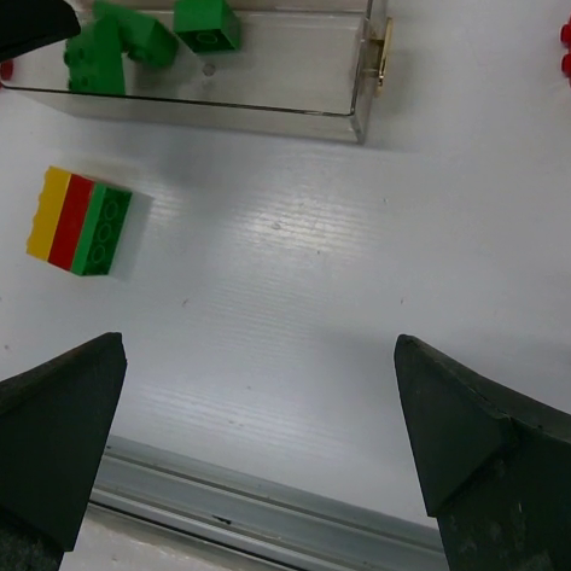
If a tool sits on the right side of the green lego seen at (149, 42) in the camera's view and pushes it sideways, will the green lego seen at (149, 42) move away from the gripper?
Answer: yes
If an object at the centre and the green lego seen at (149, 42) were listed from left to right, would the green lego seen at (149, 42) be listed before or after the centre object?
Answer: before
